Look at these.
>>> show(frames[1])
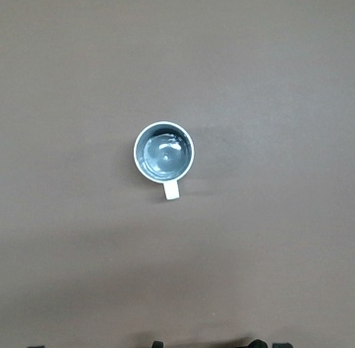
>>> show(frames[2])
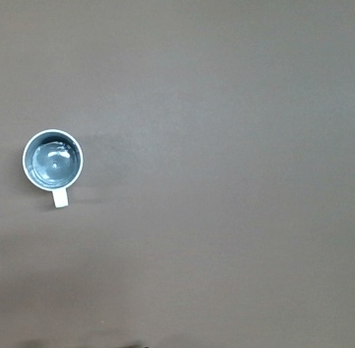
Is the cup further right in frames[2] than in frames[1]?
no
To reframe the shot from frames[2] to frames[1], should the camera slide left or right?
left
